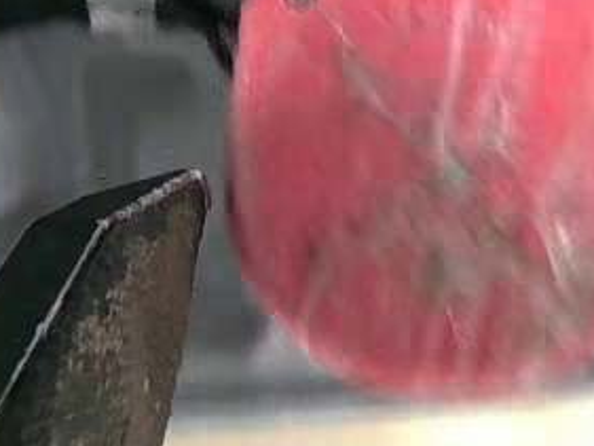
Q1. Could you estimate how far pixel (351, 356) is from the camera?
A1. About 4 inches

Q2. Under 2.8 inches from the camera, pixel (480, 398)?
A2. No

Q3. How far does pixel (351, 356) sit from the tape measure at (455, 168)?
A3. About 1 inch

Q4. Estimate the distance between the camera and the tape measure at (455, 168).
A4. About 4 inches

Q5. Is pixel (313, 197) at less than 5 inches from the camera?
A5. Yes

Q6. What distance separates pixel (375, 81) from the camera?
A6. About 4 inches

